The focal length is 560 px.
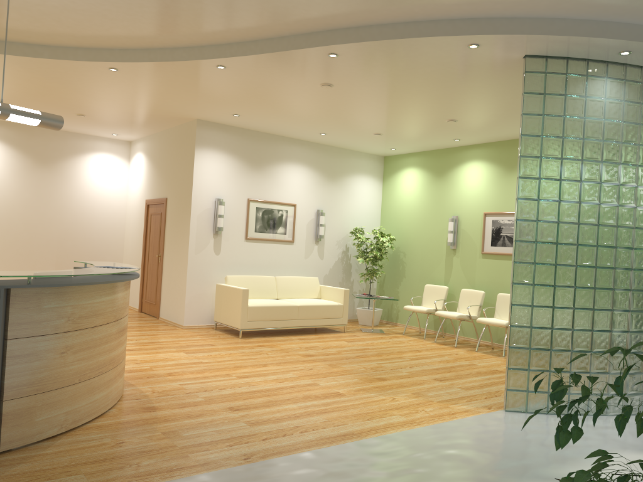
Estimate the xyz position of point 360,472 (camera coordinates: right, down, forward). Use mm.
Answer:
(249, 1490, 3586)

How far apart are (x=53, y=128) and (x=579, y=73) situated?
15.4 feet

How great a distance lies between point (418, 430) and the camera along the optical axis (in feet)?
14.7

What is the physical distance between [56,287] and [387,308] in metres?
7.95

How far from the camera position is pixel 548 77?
5232 mm

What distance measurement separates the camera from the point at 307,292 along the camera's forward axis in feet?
32.0

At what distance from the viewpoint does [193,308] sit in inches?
351

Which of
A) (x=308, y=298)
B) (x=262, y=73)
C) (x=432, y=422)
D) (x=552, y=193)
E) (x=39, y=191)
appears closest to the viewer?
(x=432, y=422)

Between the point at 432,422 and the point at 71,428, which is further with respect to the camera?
the point at 432,422

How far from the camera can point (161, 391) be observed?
16.9 ft

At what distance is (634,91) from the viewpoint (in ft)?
17.5

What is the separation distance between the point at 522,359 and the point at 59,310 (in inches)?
157

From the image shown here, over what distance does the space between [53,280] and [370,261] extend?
7.18 meters

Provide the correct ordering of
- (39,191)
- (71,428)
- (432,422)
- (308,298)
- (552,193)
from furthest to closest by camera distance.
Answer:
(39,191) > (308,298) > (552,193) > (432,422) > (71,428)

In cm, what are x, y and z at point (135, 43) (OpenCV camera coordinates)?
(-201, -213, 600)

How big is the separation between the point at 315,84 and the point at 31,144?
649 cm

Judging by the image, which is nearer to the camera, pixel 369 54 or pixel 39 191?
pixel 369 54

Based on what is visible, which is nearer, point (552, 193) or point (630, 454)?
point (630, 454)

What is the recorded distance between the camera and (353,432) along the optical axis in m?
4.35

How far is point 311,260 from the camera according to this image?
33.8 feet

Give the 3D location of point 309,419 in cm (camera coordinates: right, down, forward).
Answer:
(-10, 148, 461)

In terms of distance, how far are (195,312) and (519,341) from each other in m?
5.39

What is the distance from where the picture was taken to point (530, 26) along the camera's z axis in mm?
4757
